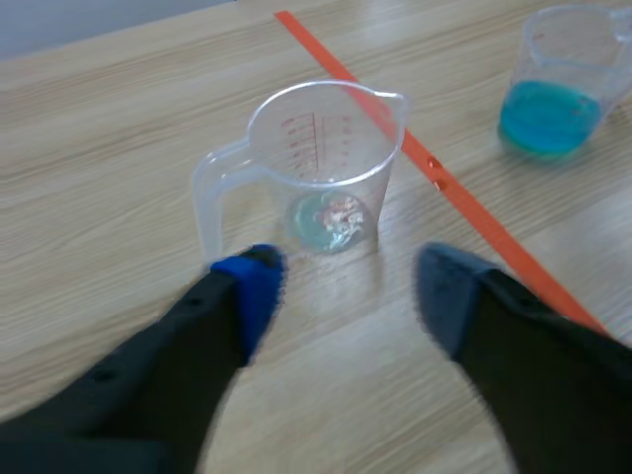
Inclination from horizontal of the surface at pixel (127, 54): 0 deg
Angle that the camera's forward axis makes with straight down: 36 deg
